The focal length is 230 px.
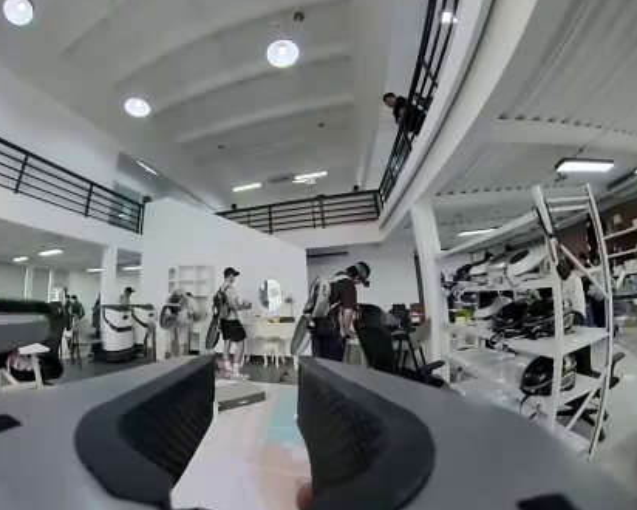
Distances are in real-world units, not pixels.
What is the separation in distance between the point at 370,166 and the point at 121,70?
7397mm

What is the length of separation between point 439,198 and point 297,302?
2.99 metres

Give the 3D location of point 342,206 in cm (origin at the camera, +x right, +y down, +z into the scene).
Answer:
(64.5, -125.8, 612.8)

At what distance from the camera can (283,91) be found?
5.24 meters

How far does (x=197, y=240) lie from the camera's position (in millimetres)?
4381

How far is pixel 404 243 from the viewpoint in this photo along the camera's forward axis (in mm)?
6743

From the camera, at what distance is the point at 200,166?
289.76 inches

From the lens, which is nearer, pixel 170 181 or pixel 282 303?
pixel 282 303

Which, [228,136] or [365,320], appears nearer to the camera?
[365,320]

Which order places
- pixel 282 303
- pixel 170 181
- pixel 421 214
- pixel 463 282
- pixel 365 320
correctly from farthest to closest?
pixel 170 181, pixel 282 303, pixel 421 214, pixel 463 282, pixel 365 320

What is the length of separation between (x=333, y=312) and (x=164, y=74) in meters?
6.12

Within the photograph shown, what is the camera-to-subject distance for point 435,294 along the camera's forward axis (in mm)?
3120

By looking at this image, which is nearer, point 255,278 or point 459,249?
point 459,249

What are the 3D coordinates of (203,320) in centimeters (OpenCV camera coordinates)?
(-211.6, 128.1, 395.6)

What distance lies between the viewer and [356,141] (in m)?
7.31

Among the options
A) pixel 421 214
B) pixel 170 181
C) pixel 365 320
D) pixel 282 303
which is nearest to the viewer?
pixel 365 320

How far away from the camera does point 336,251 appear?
21.928ft

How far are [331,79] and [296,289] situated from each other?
5.19 m

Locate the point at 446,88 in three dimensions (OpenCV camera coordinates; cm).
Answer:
(112.5, -132.2, 165.2)

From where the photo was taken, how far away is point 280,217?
6.16 meters

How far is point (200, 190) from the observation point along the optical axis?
7378 millimetres

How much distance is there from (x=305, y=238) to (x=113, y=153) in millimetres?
5346

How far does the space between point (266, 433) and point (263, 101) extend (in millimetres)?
6786
